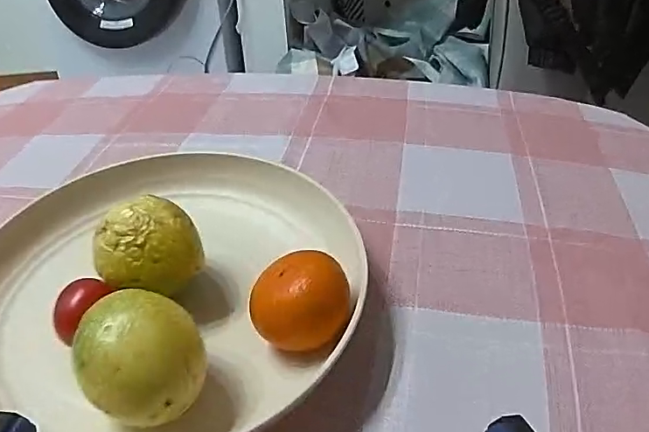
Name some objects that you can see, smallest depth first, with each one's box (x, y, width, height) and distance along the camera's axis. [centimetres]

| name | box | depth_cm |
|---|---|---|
| yellow-green fruit | [72, 289, 135, 139] | 16.6 |
| orange fruit | [249, 250, 103, 102] | 19.1 |
| red cherry tomato | [53, 278, 62, 67] | 21.0 |
| yellow-green fruit | [94, 195, 112, 101] | 21.3 |

